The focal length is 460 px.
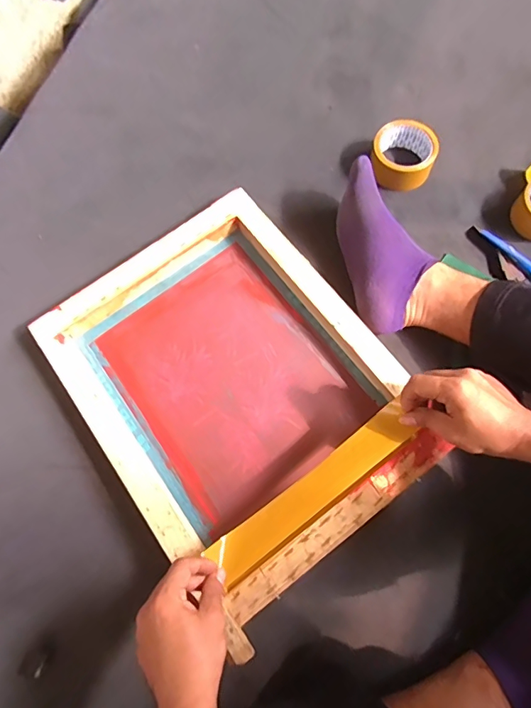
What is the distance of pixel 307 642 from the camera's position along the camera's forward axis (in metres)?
0.529

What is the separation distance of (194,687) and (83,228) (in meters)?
0.630

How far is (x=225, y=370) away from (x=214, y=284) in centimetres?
13.2

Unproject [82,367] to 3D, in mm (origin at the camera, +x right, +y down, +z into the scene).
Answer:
(-254, 19, 632)

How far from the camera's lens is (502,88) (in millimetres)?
722

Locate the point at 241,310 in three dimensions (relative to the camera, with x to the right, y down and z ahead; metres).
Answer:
(-0.034, -0.063, 0.659)

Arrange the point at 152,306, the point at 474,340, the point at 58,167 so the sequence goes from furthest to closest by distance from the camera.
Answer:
the point at 58,167, the point at 152,306, the point at 474,340

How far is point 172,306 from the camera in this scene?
2.199 ft

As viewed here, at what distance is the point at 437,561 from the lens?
0.542m

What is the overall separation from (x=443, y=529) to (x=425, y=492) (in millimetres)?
47

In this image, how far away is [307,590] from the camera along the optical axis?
54.8 cm

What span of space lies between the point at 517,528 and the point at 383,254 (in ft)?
1.205

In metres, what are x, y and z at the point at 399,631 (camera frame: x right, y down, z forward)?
(0.153, 0.316, 0.519)

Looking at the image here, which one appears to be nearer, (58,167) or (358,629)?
(358,629)

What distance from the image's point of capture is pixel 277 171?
0.731 m

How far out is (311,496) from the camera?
53.5 centimetres

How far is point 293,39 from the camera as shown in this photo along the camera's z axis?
793 millimetres

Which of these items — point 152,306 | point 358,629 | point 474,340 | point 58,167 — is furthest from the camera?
point 58,167

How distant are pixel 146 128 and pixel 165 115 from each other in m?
0.039

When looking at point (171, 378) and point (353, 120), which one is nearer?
point (171, 378)

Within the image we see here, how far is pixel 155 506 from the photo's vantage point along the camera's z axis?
557mm

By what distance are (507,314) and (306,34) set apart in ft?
2.017

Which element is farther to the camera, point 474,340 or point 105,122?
point 105,122
